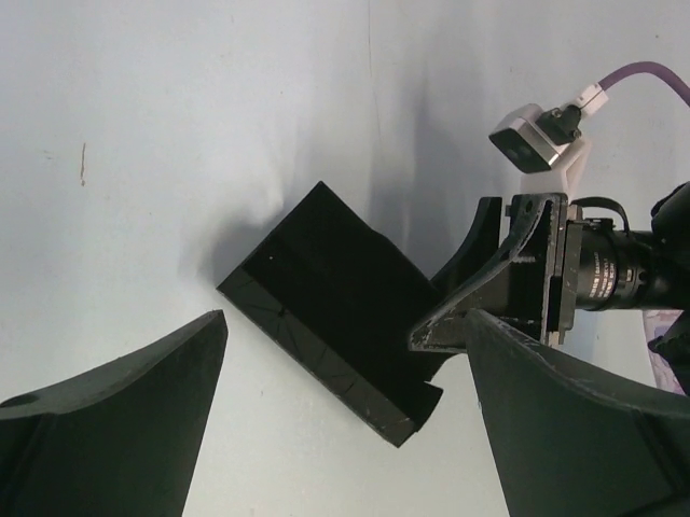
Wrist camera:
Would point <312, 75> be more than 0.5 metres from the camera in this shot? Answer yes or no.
No.
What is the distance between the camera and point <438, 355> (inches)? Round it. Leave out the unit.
12
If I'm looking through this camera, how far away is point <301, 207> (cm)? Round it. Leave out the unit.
27
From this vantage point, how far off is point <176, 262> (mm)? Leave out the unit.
264
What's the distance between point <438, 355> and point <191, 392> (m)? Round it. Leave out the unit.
0.22
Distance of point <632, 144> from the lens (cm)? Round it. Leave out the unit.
48
